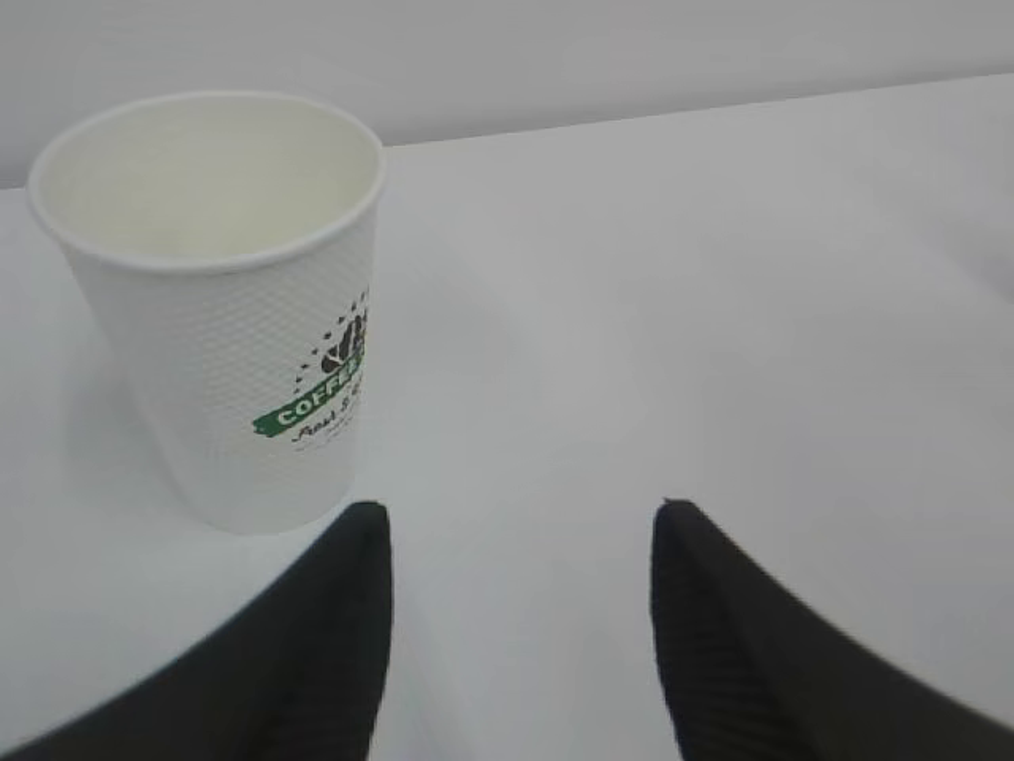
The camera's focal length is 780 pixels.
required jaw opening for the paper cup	6.8 cm.
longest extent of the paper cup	11.2 cm.
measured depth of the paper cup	24.1 cm.
